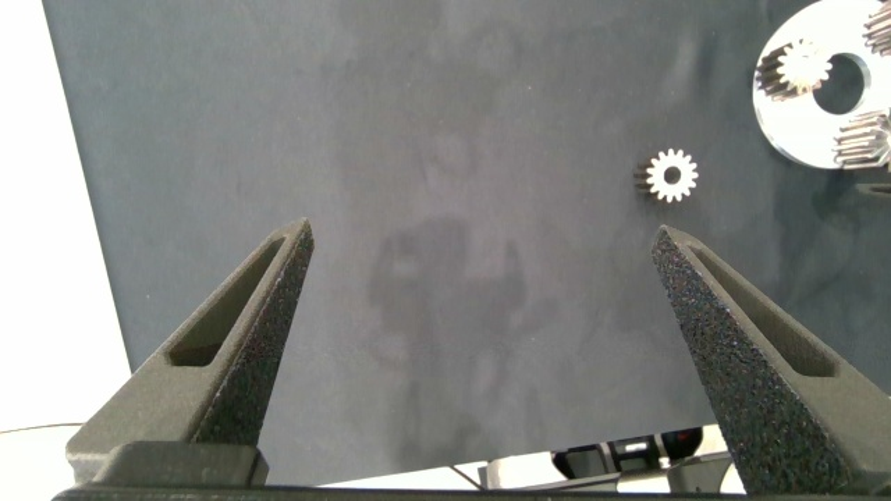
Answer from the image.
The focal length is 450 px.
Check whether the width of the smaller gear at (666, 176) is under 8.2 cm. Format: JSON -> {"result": true}
